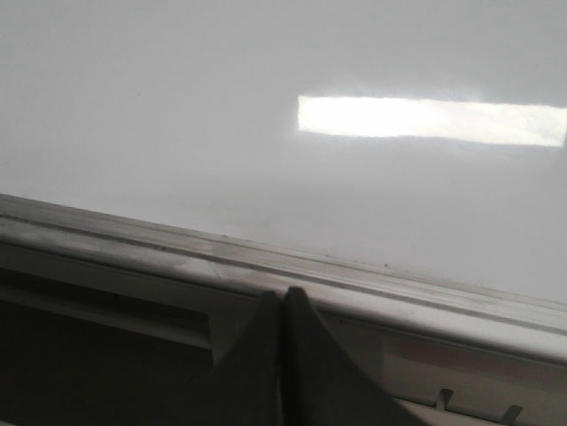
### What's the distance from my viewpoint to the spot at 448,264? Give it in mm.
It's roughly 166 millimeters from the lens.

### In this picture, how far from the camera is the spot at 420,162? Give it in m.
About 0.176 meters from the camera.

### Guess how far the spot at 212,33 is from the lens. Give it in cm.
About 20.3 centimeters from the camera.

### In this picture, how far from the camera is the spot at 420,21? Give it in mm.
Depth: 191 millimeters.

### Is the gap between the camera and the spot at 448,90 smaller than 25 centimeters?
yes

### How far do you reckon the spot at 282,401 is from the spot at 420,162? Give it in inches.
About 4.4 inches apart.

